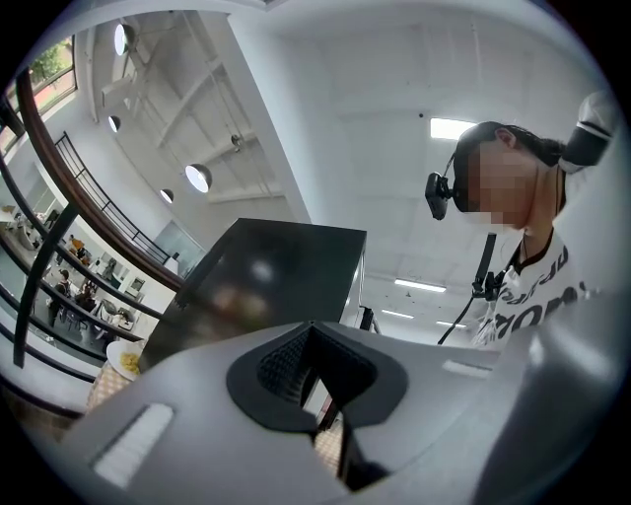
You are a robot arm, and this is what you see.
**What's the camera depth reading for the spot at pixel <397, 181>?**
Looks like 2.28 metres.

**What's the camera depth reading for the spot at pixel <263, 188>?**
Looks like 3.54 metres.

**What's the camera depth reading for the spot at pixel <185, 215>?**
Looks like 4.17 metres.

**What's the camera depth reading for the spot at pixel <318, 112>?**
Looks like 1.43 metres.

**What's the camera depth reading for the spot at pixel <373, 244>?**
Looks like 3.76 metres.

